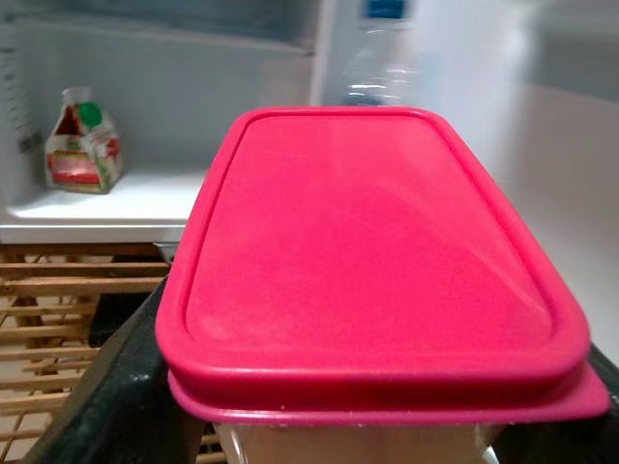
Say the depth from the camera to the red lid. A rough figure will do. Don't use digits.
six centimetres
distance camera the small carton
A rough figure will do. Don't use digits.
forty-six centimetres
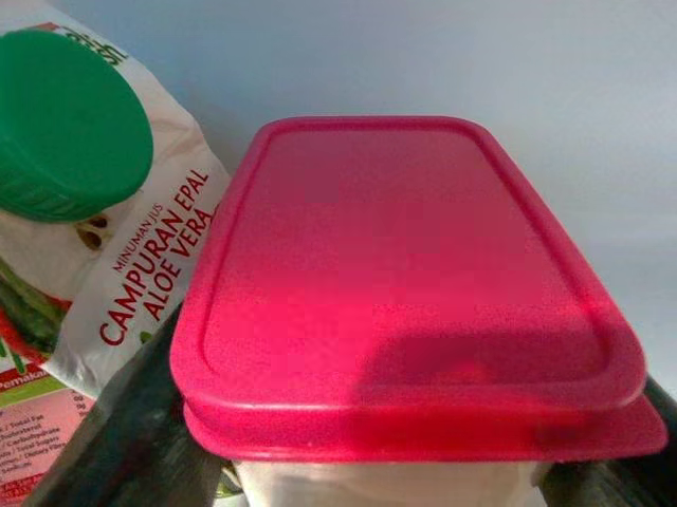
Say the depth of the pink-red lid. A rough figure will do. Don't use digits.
six centimetres
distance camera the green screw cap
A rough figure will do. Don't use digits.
seven centimetres
